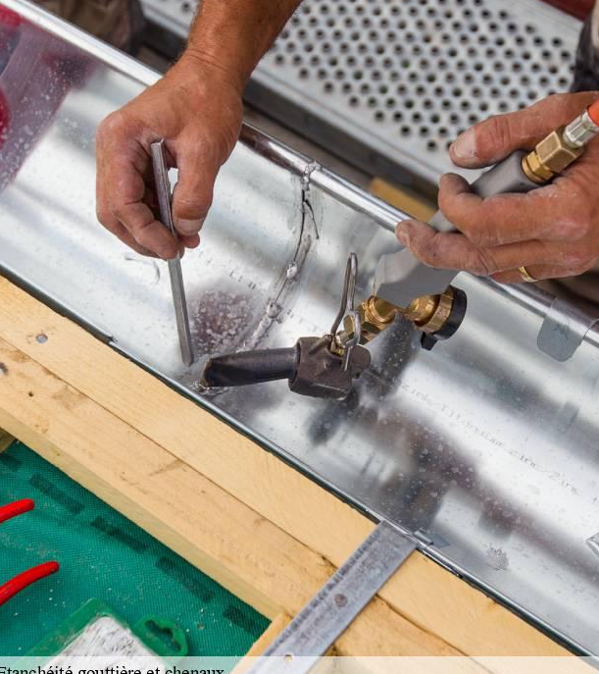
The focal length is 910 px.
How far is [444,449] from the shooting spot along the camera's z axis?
108 cm

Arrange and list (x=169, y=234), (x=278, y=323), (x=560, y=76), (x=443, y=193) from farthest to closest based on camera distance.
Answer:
(x=560, y=76), (x=278, y=323), (x=169, y=234), (x=443, y=193)

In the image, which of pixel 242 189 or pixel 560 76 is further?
pixel 560 76

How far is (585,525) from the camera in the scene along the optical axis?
103 centimetres

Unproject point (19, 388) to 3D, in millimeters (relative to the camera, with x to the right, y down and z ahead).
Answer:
(-270, 49, 878)

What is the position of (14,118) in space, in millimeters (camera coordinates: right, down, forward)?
(-396, -304, 1266)

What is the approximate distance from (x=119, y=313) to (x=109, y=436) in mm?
334

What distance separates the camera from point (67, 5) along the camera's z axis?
158 cm

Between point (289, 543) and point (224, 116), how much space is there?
18.6 inches

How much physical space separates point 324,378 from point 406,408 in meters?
0.15

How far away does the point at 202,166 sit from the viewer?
3.16ft

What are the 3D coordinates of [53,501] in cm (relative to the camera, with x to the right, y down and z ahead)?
(-25, 17, 92)

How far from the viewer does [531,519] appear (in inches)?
40.8

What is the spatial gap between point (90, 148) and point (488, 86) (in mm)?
735

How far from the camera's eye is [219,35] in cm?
106

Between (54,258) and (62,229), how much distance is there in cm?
5

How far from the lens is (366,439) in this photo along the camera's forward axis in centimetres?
108

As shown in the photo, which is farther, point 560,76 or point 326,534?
point 560,76

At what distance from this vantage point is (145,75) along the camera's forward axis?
3.71ft

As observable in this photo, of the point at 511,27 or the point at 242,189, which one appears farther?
the point at 511,27

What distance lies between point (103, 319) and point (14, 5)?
43 cm

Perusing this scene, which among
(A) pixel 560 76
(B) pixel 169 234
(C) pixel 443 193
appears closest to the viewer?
(C) pixel 443 193

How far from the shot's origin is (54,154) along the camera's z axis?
4.16 feet
